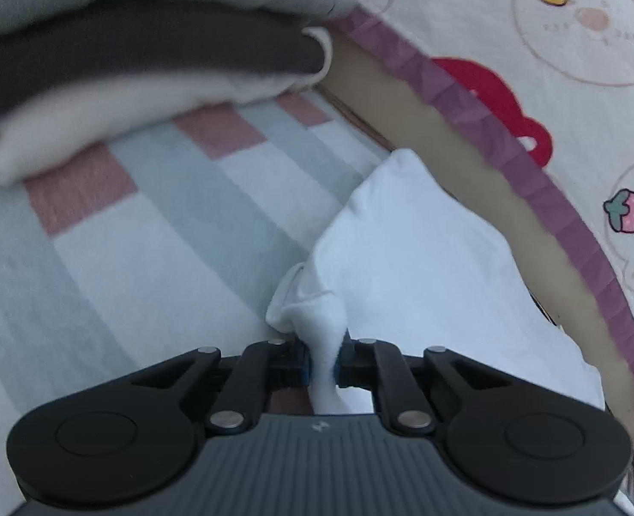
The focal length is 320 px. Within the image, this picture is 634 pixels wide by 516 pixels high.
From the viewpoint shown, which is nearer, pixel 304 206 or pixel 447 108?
pixel 304 206

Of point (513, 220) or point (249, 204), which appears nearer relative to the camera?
point (249, 204)

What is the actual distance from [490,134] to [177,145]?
333 millimetres

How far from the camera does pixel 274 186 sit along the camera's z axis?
233 millimetres

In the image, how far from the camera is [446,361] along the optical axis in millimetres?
84

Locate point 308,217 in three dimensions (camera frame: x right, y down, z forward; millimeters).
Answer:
(-6, -29, 232)

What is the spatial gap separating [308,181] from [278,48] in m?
0.120

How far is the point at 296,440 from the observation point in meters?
0.053

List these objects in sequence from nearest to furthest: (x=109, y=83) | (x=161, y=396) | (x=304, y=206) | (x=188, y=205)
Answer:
(x=161, y=396), (x=109, y=83), (x=188, y=205), (x=304, y=206)

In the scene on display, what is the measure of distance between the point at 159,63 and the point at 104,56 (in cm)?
4.3

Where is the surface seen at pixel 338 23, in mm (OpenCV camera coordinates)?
(27, -291, 320)

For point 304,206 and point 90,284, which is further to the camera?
point 304,206

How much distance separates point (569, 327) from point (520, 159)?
27.3 centimetres

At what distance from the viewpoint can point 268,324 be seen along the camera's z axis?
6.50 inches

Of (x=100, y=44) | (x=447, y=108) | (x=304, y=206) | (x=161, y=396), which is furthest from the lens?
(x=447, y=108)

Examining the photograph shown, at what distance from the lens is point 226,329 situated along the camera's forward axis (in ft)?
0.500

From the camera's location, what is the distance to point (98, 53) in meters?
0.103

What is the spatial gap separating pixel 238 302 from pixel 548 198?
37.7cm

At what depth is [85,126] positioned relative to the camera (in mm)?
134

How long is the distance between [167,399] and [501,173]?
40.3cm

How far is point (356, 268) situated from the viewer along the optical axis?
0.644 ft

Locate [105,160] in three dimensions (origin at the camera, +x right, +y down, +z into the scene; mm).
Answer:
(-136, -63, 166)

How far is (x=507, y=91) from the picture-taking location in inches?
11.22
